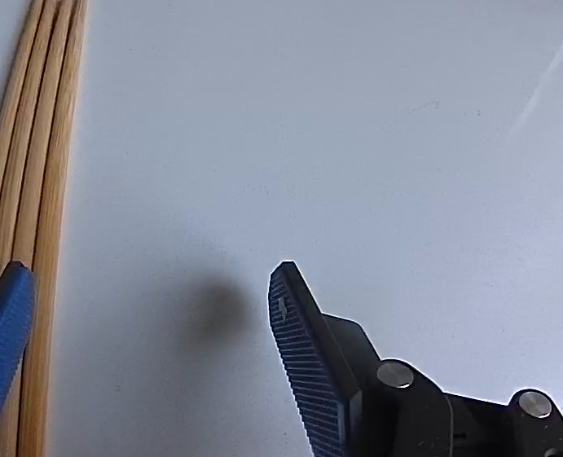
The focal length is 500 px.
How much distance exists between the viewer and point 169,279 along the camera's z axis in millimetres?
138

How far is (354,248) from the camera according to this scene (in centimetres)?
14.9

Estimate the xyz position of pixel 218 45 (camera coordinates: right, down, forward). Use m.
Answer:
(-0.022, -0.070, 0.183)

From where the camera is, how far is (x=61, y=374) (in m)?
0.12

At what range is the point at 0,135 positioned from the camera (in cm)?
14.8

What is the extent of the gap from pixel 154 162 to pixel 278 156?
0.131ft

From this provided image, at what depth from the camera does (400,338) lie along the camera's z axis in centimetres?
13.8

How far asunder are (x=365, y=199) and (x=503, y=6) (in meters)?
0.14

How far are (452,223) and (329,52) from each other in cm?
8.1

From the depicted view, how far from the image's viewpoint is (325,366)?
0.288 feet

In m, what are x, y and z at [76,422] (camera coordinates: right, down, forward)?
(-0.049, 0.052, 0.116)

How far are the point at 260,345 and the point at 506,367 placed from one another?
75 mm

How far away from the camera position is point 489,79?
0.623 ft

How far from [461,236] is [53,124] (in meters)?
0.14

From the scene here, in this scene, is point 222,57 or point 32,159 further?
point 222,57

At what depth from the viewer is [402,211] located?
157 millimetres

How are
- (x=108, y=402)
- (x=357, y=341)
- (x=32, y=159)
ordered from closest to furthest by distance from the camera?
(x=357, y=341) → (x=108, y=402) → (x=32, y=159)

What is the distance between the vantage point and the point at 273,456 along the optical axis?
0.12 meters

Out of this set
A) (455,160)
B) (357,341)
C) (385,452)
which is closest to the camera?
(385,452)

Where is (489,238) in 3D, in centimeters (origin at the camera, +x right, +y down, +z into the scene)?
(6.9, 0.5, 15.6)

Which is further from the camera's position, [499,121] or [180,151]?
[499,121]

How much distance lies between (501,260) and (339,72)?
9.0 centimetres

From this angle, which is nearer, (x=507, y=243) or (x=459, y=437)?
(x=459, y=437)
